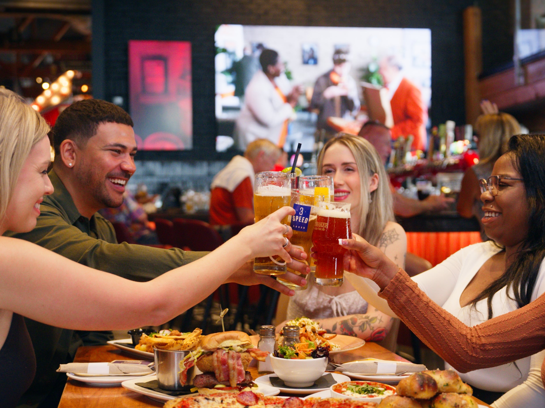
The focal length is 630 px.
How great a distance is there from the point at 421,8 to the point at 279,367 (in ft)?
29.4

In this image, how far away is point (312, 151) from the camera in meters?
8.96

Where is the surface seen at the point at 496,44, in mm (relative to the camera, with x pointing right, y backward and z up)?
(3305, -9355, 2354)

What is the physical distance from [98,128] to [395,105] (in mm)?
7240

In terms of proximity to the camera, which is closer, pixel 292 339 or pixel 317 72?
pixel 292 339

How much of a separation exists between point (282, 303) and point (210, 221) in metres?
3.48

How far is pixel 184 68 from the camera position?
8.75 metres

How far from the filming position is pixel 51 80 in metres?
13.1

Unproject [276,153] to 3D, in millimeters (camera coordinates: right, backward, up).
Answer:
(37, -6276, 505)

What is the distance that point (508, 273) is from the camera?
2.01 m

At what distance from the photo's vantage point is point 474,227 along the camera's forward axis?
4.60 m

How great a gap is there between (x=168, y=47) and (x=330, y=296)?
22.5 ft

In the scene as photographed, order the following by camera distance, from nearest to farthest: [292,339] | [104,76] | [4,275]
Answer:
[4,275] < [292,339] < [104,76]

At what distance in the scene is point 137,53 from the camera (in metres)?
8.66

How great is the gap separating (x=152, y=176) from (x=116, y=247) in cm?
708

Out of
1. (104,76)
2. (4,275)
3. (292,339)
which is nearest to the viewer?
(4,275)

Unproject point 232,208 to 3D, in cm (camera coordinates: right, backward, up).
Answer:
(-38, -595, -4)

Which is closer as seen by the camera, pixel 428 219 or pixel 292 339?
pixel 292 339

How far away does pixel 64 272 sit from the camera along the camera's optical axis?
120 centimetres

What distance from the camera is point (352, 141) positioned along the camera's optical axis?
283 centimetres

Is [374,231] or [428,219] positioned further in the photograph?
[428,219]

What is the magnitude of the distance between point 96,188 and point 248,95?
21.8 ft

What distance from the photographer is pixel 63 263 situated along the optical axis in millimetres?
1212
